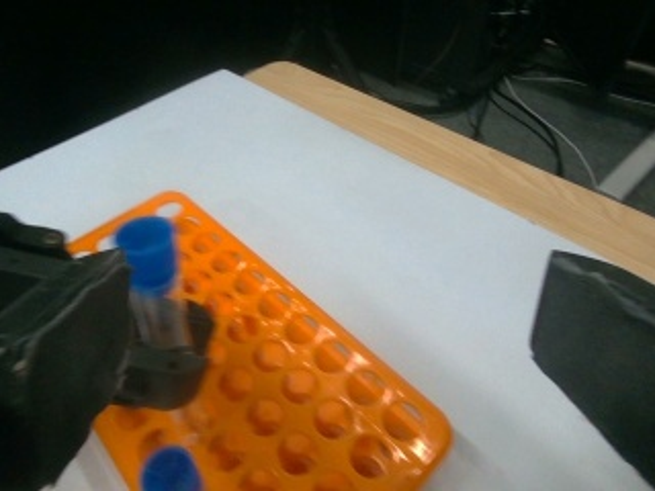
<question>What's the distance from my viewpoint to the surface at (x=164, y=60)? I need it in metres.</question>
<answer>1.046 metres</answer>
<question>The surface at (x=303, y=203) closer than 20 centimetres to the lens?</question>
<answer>Nope</answer>
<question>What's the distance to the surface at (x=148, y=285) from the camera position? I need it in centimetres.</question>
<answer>13.6 centimetres</answer>
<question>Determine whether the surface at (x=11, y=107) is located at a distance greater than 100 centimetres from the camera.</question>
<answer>Nope</answer>
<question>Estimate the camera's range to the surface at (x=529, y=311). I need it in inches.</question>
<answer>12.1 inches</answer>
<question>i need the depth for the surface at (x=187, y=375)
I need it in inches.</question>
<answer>5.4 inches</answer>
